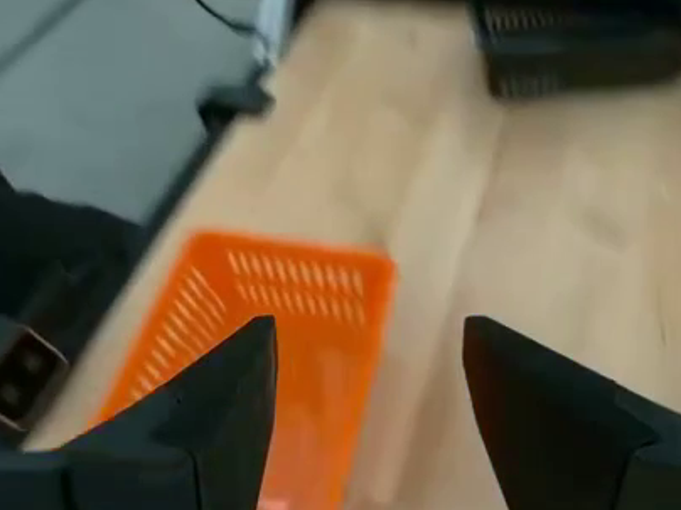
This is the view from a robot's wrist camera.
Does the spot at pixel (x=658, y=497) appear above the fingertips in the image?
No.
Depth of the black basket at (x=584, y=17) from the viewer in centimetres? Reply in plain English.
The estimated depth of the black basket at (x=584, y=17) from the camera is 44.3 cm.
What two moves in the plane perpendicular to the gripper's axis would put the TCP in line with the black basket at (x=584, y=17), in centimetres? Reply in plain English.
The in-plane displacement from the gripper axis to the black basket at (x=584, y=17) amounts to 19.7 cm right and 7.2 cm up.
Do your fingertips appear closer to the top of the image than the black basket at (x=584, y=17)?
No.
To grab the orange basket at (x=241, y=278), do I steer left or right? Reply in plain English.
Horizontally, the orange basket at (x=241, y=278) is offset from the gripper to the left.
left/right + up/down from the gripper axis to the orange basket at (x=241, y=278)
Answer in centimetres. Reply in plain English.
Aligning the claw with the orange basket at (x=241, y=278) in gripper coordinates takes 5.9 cm left and 7.0 cm down.
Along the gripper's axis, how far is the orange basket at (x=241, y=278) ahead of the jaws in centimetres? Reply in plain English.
Depth-wise, along the approach, the orange basket at (x=241, y=278) lies in front of the fingers by 18.4 cm.
